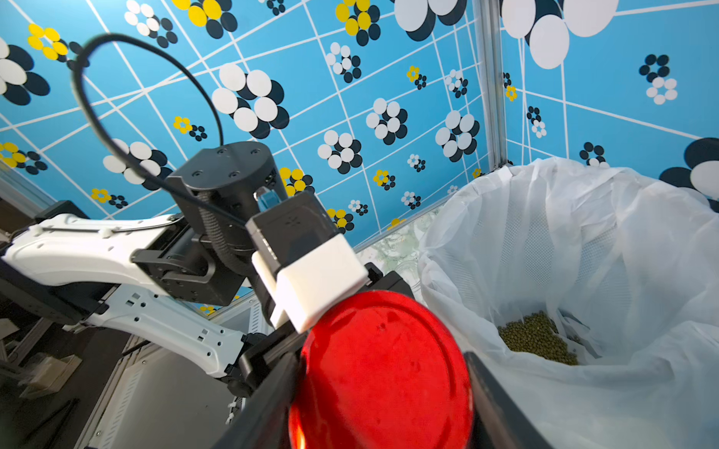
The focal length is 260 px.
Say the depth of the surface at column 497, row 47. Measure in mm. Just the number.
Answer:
583
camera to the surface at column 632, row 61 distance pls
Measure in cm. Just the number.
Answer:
37.4
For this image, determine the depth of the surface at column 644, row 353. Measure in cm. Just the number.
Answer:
15.9
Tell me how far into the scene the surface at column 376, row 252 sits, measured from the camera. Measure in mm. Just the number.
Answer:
694
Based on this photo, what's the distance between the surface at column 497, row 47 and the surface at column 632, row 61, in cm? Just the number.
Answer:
27.6
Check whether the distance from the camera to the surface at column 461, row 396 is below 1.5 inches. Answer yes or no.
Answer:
no
